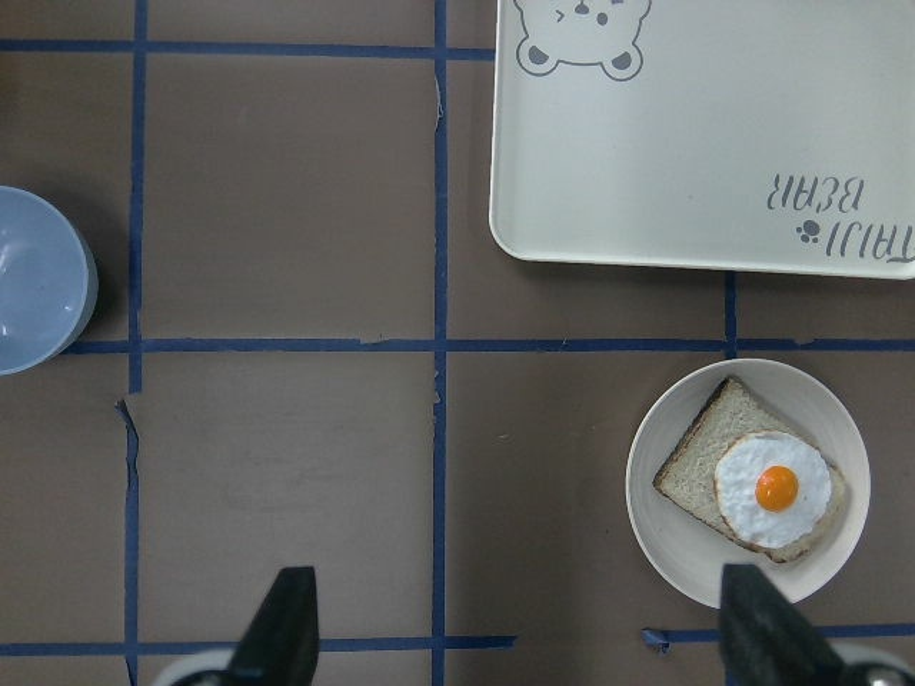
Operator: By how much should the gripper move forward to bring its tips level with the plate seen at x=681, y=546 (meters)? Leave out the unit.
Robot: 0.359
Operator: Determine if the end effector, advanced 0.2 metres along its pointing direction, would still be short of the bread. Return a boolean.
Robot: true
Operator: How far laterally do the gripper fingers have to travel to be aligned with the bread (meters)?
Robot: right 0.199
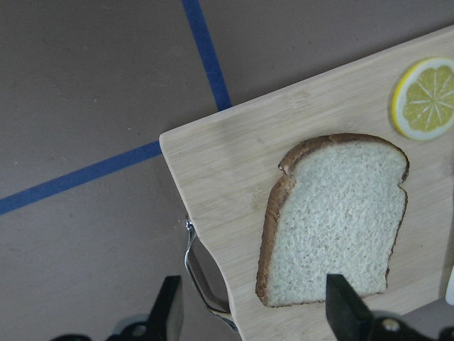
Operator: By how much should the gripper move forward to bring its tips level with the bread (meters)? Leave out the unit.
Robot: 0.075
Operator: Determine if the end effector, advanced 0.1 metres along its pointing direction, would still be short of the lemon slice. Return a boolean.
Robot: false
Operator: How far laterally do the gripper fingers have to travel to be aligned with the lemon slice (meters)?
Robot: right 0.122
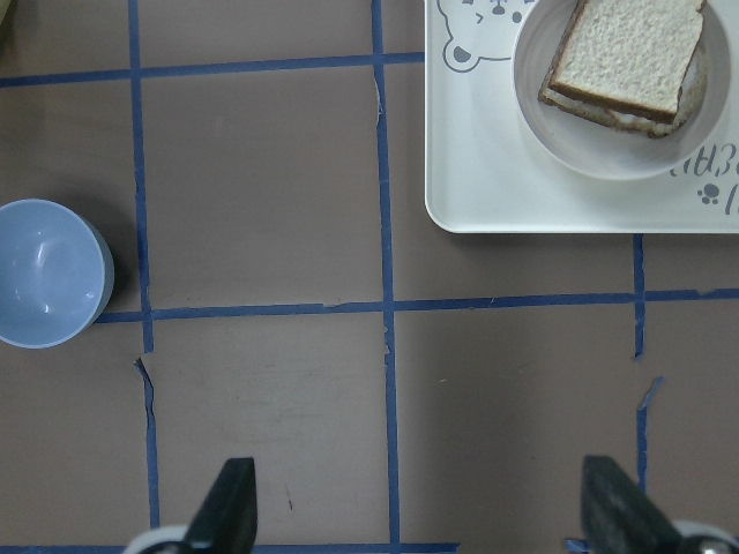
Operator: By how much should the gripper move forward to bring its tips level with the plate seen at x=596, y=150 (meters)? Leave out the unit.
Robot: 0.371
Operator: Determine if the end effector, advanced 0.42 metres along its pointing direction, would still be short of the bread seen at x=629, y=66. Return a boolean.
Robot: false
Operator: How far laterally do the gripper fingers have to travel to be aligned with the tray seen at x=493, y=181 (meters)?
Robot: right 0.101
